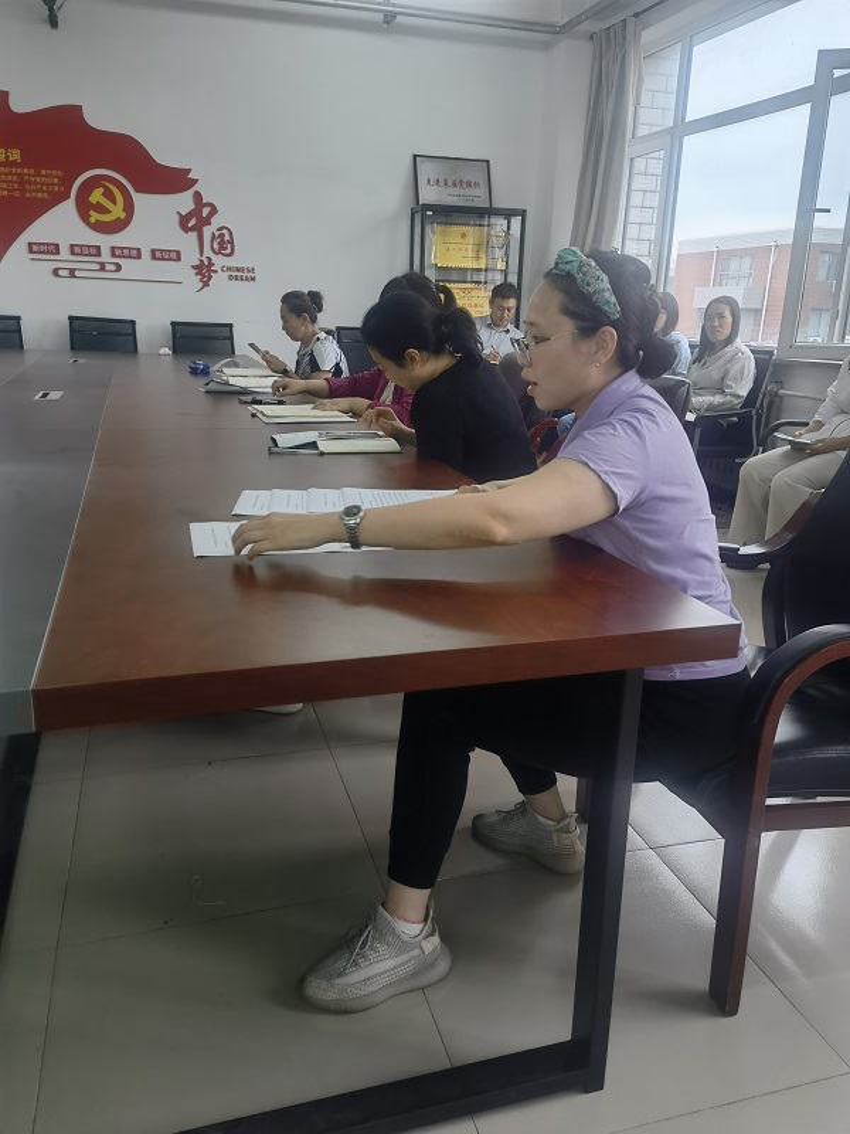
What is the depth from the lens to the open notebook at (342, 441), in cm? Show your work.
Edge pixels: (270, 442), (398, 443)
Physical span across the view ≈ 34.1 cm
Apparent span = √((398 − 270)² + (443 − 442)²) = 128 px
Focal length ≈ 880 px
Depth = focal length × physical span / apparent span = 880 × 34.1 / 128 = 234.4 cm
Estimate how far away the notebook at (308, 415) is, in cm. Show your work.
Edge pixels: (252, 415), (349, 415)
Physical span across the view ≈ 31.5 cm
Apparent span = 349 − 252 = 97 px
Depth = focal length × physical span / apparent span = 880 × 31.5 / 97 = 285.8 cm
